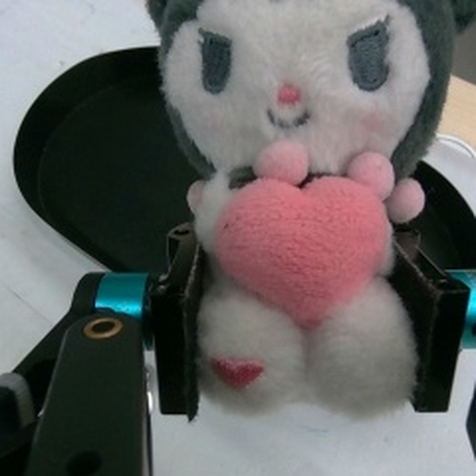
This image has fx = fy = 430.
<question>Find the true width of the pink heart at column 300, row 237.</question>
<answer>about 28 mm</answer>
